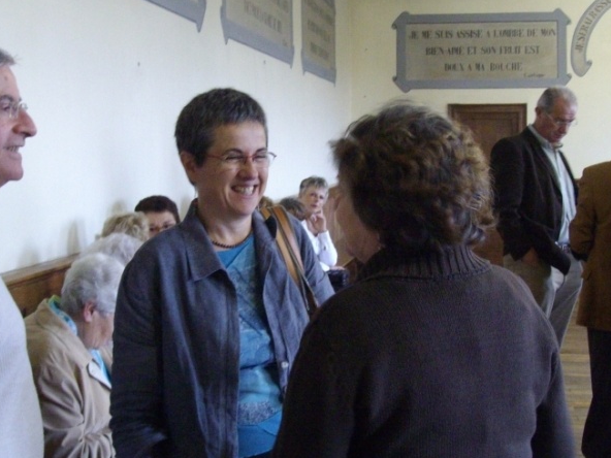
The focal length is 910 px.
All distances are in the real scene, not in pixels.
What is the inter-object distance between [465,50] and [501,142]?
608 centimetres

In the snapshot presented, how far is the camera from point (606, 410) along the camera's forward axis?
3.90 meters

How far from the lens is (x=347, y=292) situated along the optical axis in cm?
124

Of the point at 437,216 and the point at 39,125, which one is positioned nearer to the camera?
the point at 437,216

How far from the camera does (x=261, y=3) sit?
238 inches

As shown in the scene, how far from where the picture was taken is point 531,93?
10.5 m

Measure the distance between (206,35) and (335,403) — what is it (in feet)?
12.5

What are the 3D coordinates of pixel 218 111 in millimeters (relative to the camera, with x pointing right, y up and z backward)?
(-175, 235, -1816)

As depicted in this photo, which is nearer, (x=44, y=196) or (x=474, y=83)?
(x=44, y=196)

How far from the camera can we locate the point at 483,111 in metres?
10.7

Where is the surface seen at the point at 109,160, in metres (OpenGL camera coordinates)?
(-0.76, 0.27, -3.53)

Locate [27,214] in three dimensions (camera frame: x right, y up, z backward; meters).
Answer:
(-0.86, 0.05, -2.83)

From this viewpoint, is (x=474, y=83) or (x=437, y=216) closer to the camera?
(x=437, y=216)

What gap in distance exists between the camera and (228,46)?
5.17 m

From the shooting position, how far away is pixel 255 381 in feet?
5.73

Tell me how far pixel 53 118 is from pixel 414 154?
2.04m

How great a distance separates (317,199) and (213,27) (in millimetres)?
1772

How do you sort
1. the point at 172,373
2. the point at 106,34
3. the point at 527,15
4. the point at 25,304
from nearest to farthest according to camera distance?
1. the point at 172,373
2. the point at 25,304
3. the point at 106,34
4. the point at 527,15

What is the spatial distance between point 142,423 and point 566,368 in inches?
216

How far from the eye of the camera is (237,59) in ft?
17.6

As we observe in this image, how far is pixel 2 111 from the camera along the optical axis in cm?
142

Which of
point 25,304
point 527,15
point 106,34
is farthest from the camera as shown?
point 527,15

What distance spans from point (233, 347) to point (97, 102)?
6.35 ft
